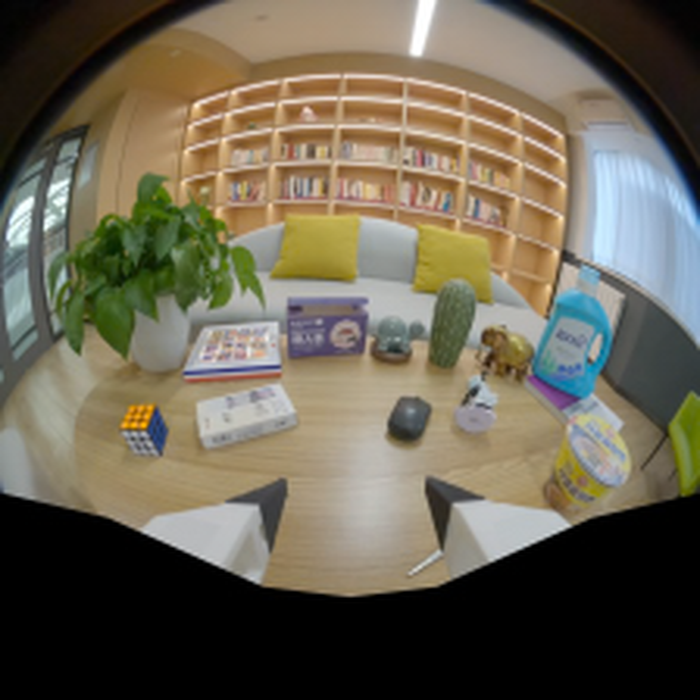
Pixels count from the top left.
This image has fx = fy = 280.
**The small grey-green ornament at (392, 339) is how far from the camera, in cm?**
About 54.3 centimetres.

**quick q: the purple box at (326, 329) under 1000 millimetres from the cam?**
Yes

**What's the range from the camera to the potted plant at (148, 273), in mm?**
Its depth is about 319 millimetres.

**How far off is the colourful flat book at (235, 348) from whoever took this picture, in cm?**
Depth: 52.0 centimetres.

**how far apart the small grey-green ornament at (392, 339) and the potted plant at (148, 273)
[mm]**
It comes to 461 millimetres.

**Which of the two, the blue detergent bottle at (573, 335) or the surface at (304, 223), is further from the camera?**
I think the surface at (304, 223).

